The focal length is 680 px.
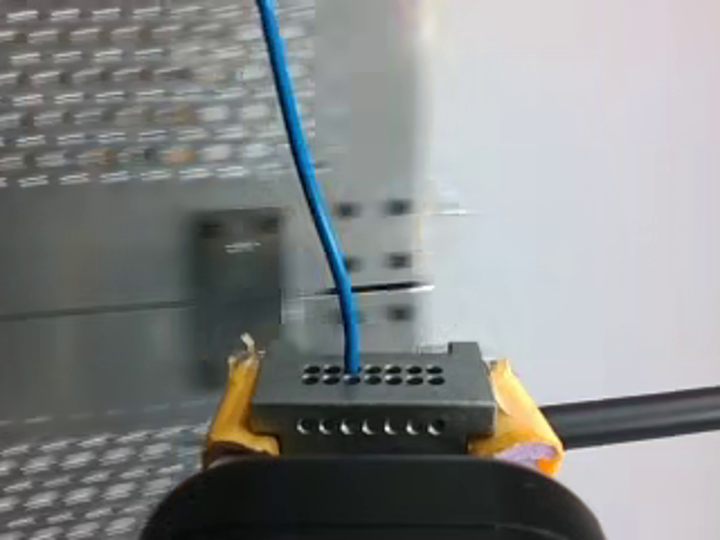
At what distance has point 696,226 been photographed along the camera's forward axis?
425mm

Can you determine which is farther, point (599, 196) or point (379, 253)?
point (599, 196)

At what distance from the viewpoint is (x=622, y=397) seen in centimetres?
43.3

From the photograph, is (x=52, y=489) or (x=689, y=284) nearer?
(x=52, y=489)

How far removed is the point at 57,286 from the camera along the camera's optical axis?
14.04 inches

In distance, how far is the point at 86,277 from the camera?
358 millimetres

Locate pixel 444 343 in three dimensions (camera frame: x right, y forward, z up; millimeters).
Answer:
(51, 405, -44)

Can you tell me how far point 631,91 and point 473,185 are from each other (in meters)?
0.111

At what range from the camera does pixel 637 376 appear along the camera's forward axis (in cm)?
43.1

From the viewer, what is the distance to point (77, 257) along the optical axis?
357mm

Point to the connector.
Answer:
(372, 394)

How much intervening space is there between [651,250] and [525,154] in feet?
0.336

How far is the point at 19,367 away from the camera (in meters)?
0.357

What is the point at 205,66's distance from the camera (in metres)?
0.357

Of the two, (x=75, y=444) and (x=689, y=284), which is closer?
(x=75, y=444)

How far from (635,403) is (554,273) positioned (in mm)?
104

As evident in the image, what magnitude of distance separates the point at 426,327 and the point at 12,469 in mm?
239

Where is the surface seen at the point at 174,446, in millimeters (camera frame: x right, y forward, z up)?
(-103, 373, -98)
